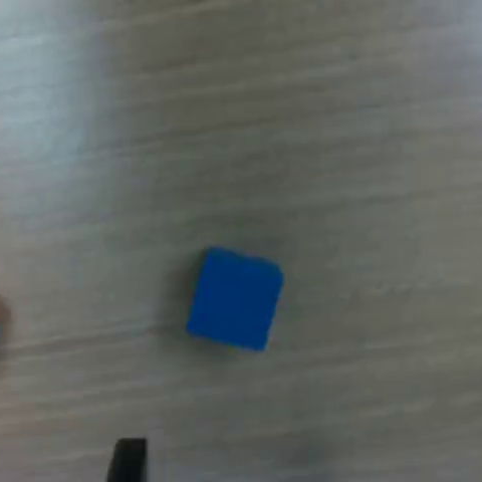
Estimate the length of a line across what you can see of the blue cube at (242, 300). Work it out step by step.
Real size ≈ 2.5 cm
Edge pixels: (197, 288), (275, 309)
Size in the image = √((275 − 197)² + (309 − 288)²) = 81 px
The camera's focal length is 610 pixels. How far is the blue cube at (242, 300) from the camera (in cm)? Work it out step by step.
Distance = focal length × real size ÷ size in the image = 610 × 2.5 ÷ 81 = 18.8 cm
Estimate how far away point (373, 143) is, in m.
0.20
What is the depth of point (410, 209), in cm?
20.6
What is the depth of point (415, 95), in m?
0.20
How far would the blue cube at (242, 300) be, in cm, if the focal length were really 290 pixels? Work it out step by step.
Distance = focal length × real size ÷ size in the image = 290 × 2.5 ÷ 81 = 9.0 cm
